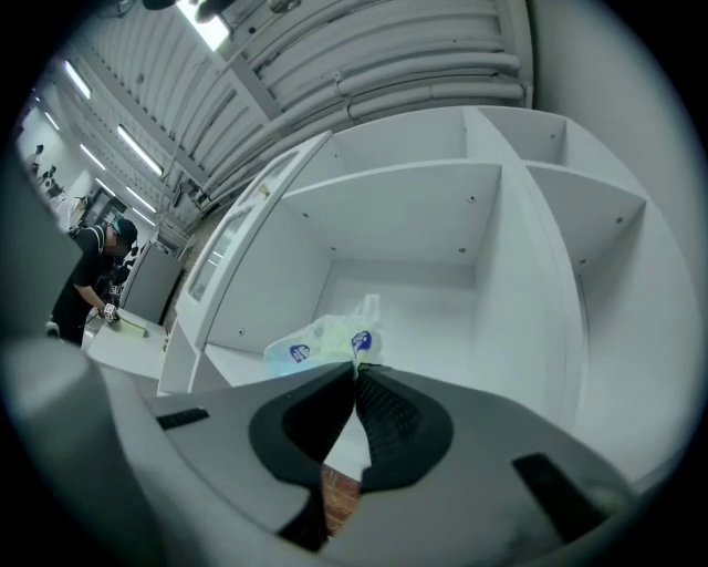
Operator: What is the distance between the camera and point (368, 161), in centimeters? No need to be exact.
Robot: Estimated at 46 centimeters.
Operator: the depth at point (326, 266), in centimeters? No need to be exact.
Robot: 47 centimeters from the camera.
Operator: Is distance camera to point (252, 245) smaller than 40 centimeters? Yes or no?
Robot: yes
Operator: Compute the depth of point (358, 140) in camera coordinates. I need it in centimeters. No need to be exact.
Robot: The camera is 41 centimeters from point (358, 140).
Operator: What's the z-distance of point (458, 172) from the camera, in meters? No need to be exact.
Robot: Roughly 0.17 meters.
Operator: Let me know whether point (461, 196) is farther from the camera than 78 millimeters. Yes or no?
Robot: yes
